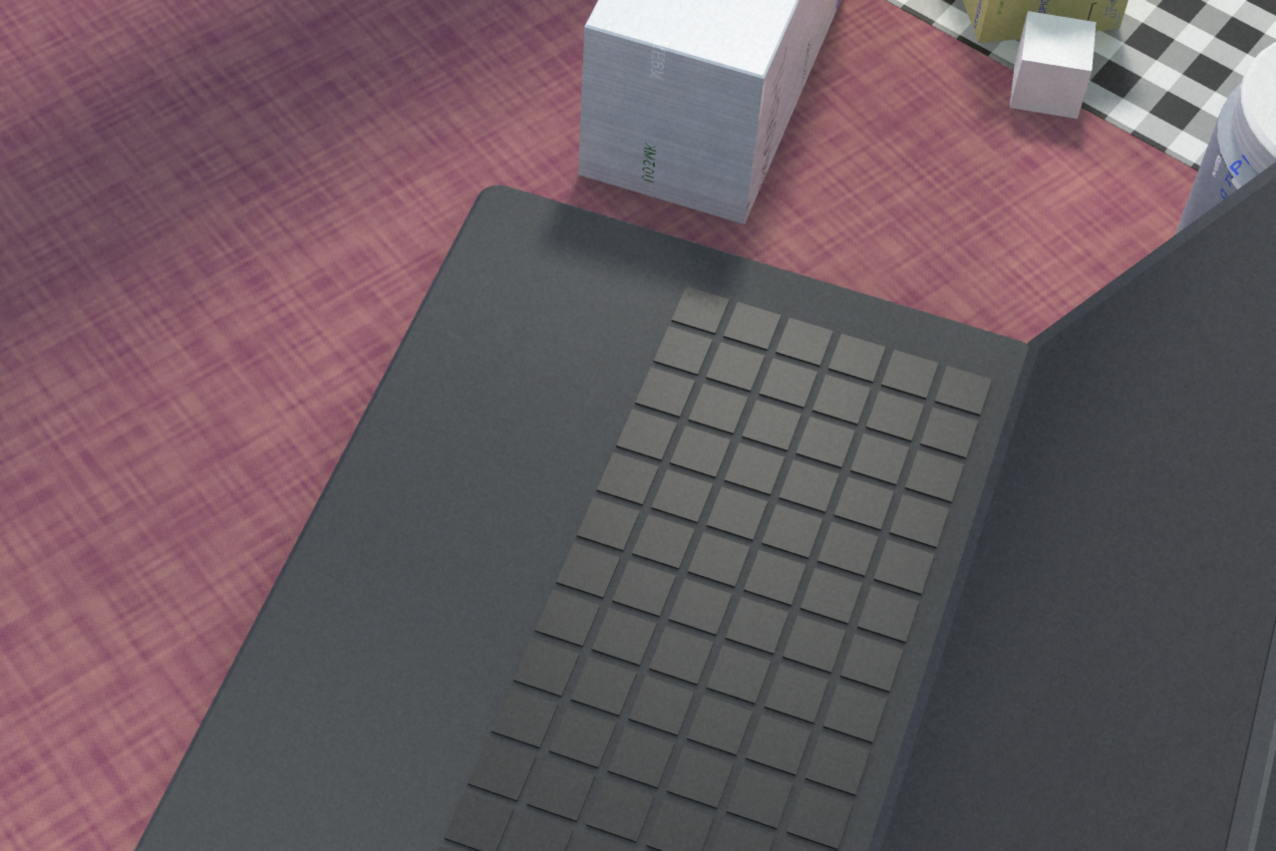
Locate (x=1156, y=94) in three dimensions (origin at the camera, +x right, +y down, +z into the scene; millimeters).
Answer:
(201, -128, 894)

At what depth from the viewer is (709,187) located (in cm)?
83.5

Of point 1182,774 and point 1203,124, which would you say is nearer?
point 1182,774

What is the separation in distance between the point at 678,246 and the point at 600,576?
0.141 meters

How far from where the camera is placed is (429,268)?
827 mm

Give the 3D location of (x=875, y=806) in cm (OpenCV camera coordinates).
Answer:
(7.2, 11.5, 69.9)

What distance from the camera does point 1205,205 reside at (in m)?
0.781

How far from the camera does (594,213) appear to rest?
2.721 ft

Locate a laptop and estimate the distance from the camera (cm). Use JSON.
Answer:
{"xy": [774, 567], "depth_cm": 74.6}

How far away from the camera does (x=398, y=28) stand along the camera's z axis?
2.935 ft

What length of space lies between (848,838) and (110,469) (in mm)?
274

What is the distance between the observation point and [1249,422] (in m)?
0.622

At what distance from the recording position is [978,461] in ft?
2.542

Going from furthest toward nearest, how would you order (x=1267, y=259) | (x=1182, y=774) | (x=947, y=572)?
(x=947, y=572) → (x=1267, y=259) → (x=1182, y=774)

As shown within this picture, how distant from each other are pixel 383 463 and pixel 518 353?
6.4 cm

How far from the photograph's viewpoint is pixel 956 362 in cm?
79.9

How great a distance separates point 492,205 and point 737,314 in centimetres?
9.8
